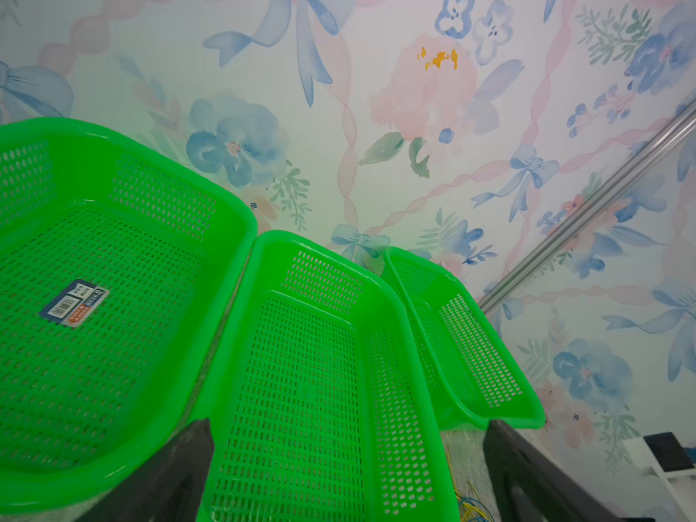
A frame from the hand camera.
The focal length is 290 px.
How far must the end effector move forward until its tips are level with the small printed label located at (74, 303)? [metres]
0.197 m
Looking at this frame, should the TCP go left to align with the small printed label located at (74, 303)? (Y/N)
Y
